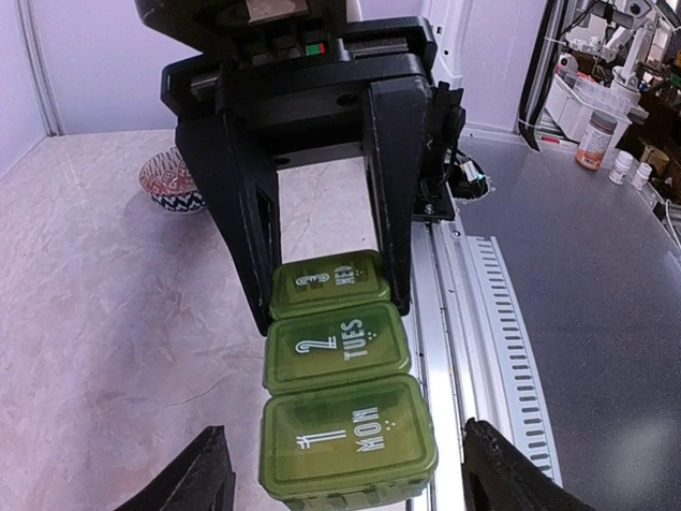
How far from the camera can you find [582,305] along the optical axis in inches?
14.50

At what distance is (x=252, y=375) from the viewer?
301mm

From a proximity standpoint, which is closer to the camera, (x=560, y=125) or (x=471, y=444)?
(x=471, y=444)

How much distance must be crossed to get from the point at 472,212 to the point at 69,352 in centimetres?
49.4

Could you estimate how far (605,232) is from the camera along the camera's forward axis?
46.8 centimetres

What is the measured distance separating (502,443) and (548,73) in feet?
2.324

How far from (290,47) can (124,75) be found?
0.707 m

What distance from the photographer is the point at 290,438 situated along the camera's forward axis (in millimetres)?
82

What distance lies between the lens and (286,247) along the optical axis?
41.3cm

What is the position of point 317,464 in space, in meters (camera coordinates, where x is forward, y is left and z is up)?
(0.076, 0.005, -0.047)

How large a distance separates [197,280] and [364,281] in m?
0.294

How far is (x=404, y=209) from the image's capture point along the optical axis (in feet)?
0.383

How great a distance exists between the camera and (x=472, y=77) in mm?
615

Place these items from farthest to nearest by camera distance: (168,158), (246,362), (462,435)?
(168,158)
(246,362)
(462,435)

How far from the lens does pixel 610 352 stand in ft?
1.057

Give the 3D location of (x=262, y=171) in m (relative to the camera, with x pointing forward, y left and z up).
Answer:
(0.141, 0.030, 0.032)

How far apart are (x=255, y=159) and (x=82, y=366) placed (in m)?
0.292

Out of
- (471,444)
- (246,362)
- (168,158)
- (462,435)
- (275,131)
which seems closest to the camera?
(471,444)

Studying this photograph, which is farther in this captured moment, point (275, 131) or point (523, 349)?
point (523, 349)

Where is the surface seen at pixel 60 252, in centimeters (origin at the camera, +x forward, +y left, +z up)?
(38.5, 35.0, 0.3)

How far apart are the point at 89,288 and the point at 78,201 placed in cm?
19.2

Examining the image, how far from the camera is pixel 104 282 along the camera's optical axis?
14.09 inches

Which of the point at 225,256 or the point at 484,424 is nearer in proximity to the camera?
the point at 484,424
